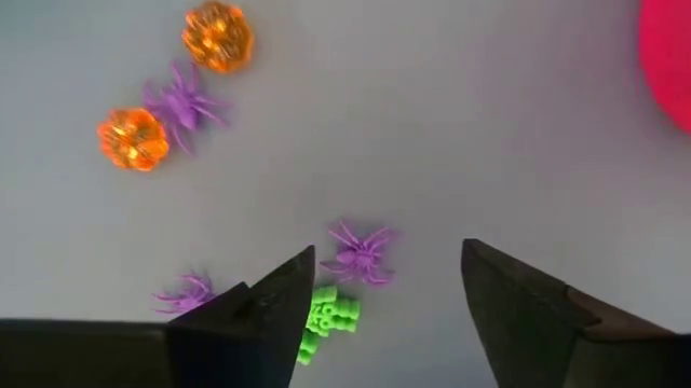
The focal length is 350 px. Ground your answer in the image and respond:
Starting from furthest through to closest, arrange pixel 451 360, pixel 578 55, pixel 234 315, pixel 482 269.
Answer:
1. pixel 451 360
2. pixel 578 55
3. pixel 482 269
4. pixel 234 315

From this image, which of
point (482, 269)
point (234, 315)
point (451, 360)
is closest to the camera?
point (234, 315)

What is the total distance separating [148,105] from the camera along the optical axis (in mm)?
131

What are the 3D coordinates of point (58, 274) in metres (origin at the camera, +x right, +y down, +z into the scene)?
(-0.125, 0.033, 0.150)

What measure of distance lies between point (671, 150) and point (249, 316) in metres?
0.161

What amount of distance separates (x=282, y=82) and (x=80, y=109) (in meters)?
0.080

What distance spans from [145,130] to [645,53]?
181 millimetres

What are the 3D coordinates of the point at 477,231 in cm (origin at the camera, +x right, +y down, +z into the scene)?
(5.2, 1.4, 14.0)

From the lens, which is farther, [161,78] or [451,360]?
[451,360]

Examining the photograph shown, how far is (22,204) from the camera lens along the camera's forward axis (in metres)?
0.143

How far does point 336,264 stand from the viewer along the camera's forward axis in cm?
14.5

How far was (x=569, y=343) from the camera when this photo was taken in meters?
0.061

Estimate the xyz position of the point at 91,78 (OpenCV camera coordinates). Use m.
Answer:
(-0.098, -0.045, 0.131)

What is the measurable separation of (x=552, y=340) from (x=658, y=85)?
11.2 centimetres

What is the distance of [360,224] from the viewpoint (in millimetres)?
141

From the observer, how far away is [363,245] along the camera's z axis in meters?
0.142

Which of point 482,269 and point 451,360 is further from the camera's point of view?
point 451,360

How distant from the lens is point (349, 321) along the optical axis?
0.462 feet

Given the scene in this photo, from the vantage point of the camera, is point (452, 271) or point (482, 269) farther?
point (452, 271)

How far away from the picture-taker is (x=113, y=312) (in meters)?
0.153

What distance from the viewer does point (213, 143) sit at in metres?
0.136

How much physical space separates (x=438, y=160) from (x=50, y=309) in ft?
0.590

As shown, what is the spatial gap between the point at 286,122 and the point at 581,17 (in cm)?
11.2
